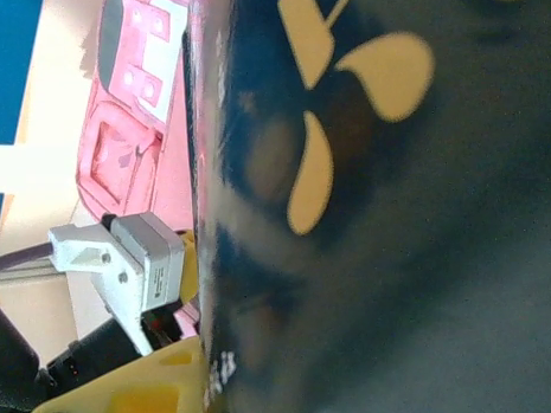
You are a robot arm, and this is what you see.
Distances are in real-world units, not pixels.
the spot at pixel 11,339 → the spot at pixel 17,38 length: 40 cm
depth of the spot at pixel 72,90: 61 cm
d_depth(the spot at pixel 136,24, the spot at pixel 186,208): 6 cm
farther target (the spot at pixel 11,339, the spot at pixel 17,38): the spot at pixel 17,38
